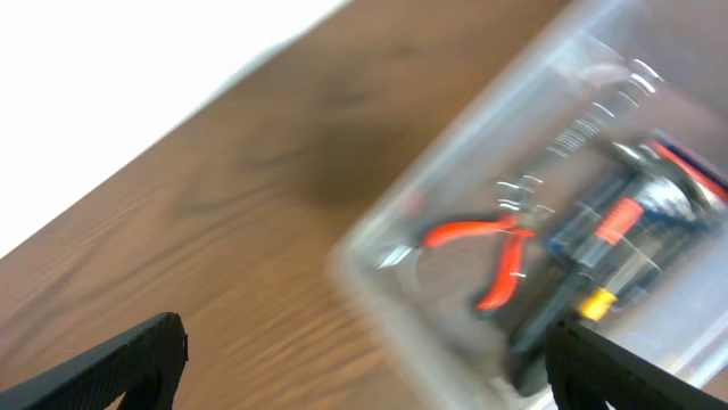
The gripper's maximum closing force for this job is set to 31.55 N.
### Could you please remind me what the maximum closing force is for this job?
The maximum closing force is set to 31.55 N.

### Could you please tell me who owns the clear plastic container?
I'm sorry, but the photo can't tell me who owns the container.

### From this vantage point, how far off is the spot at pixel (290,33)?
approximately 41.4 cm

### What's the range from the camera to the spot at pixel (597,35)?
approximately 35.0 cm

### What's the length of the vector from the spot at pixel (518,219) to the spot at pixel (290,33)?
approximately 31.3 cm

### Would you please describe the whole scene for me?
A clear plastic container holding several blurry tools and other items, some with red, black or yellow parts, sits on a brown wood-grain surface. Two dark gripper fingers reach in from the bottom of the view, and a bright white area fills the upper left corner.

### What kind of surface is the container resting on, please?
It is resting on a brown surface with a wood-grain look.

